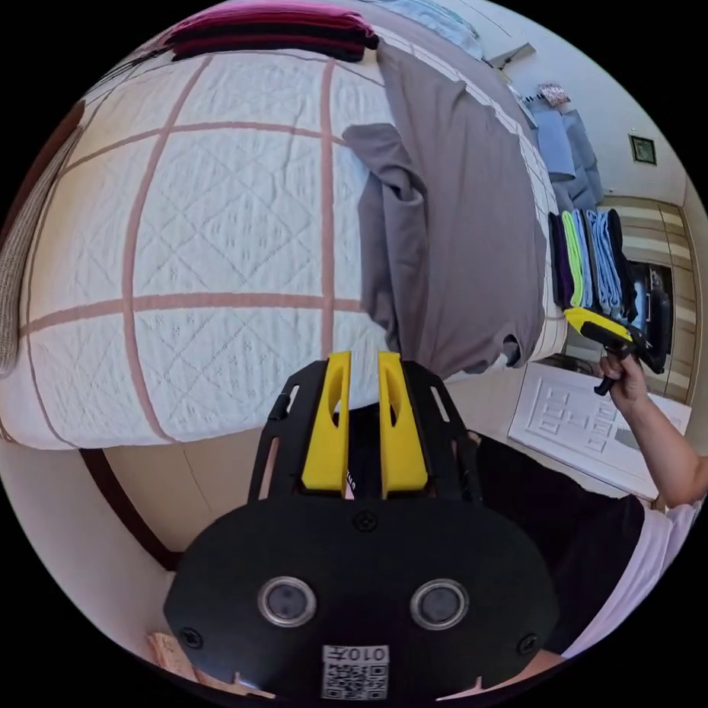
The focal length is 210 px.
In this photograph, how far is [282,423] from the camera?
0.260 ft

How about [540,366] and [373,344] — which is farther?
[540,366]

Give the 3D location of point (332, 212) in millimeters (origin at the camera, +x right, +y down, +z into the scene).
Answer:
(-22, -144, 189)

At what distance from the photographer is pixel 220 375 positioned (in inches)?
7.00

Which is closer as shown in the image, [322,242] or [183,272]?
[183,272]

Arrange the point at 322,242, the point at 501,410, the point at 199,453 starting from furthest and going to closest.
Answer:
the point at 501,410 > the point at 199,453 > the point at 322,242

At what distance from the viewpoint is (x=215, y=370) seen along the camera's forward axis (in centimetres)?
17.4

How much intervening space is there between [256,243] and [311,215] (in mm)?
61

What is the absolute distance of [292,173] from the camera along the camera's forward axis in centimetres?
16.3

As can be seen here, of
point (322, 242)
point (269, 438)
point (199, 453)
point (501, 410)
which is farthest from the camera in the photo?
point (501, 410)

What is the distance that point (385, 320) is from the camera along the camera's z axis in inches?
9.28

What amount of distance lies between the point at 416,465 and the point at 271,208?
22.3cm

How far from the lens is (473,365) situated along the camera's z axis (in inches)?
11.80

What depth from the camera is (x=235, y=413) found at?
0.198 meters

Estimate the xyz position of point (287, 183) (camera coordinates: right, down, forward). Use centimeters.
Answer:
(-6.6, -16.7, 16.4)

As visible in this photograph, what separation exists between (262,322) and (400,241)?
0.163 meters

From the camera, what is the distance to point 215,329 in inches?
6.48

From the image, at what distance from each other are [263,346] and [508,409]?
8.041ft

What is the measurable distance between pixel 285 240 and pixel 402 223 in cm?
12.2

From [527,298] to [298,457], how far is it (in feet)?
1.899

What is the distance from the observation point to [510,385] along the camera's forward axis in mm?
1736

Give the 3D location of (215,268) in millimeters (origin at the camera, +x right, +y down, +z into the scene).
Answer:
(-120, -74, 153)
